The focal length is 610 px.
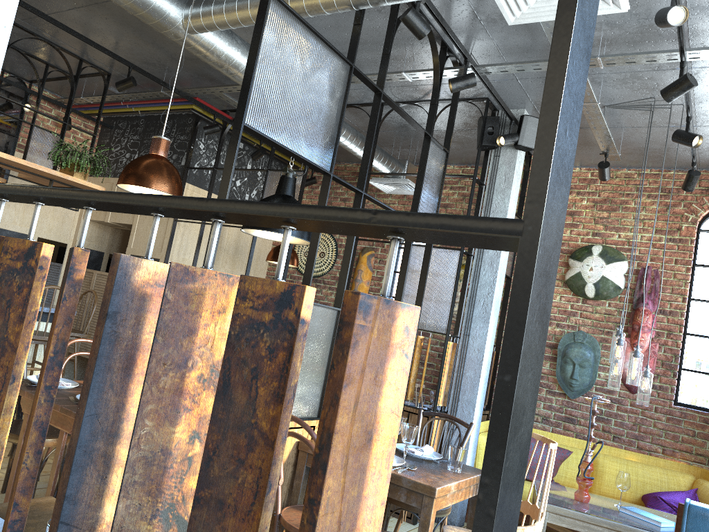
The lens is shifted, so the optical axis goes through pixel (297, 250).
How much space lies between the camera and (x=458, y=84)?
385 cm

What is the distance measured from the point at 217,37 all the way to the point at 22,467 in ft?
12.4

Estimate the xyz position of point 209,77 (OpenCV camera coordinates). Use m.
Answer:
(-0.81, -1.59, 5.63)

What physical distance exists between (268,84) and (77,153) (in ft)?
11.6

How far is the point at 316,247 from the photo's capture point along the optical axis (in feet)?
10.1

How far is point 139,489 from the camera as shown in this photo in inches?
18.3

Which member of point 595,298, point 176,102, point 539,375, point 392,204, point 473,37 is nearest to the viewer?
point 539,375

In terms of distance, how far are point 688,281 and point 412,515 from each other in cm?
322

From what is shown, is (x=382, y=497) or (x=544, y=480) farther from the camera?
(x=544, y=480)

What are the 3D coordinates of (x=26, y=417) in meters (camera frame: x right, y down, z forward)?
(-1.37, 0.85, 3.10)

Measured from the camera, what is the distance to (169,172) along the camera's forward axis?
3.32m

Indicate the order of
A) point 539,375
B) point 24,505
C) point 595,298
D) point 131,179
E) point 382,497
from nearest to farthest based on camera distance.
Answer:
point 539,375
point 382,497
point 24,505
point 131,179
point 595,298

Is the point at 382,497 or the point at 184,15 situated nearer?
the point at 382,497

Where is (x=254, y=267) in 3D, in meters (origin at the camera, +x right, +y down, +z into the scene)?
(-0.54, 0.21, 7.80)

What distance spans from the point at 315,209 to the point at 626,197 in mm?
6198

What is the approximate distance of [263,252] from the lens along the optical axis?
792 cm

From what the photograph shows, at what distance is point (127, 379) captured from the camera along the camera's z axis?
52 centimetres

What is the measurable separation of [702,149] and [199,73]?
4329mm

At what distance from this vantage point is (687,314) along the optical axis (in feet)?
17.7

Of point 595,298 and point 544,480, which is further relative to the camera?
point 595,298

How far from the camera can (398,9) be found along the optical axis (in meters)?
3.52

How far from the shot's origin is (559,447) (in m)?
5.14

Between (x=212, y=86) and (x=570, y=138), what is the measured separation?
17.7 ft
